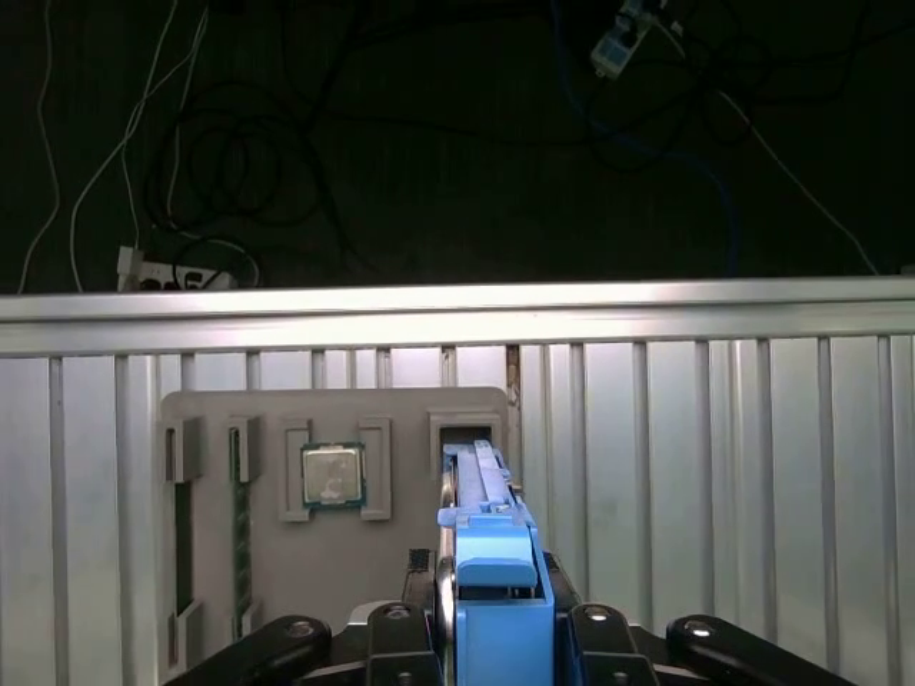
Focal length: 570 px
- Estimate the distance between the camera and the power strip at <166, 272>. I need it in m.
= 1.147
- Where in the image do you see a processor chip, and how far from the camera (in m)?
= <329, 475>, 0.326 metres
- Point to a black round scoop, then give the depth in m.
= not in frame
